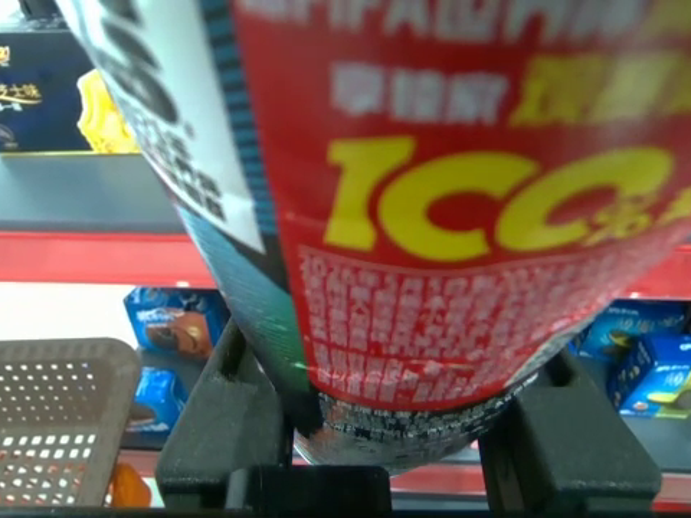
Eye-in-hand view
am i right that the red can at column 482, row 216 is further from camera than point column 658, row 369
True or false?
false

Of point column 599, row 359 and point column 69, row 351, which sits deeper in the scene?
point column 599, row 359

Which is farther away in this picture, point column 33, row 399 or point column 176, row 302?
point column 176, row 302

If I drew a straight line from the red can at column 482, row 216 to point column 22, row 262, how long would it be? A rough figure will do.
approx. 40 cm

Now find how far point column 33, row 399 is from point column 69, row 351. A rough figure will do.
approx. 5 cm

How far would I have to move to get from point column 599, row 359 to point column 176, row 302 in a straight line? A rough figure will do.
approx. 60 cm

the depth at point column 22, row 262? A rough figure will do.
approx. 35 cm

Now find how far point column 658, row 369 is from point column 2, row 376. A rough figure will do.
approx. 68 cm

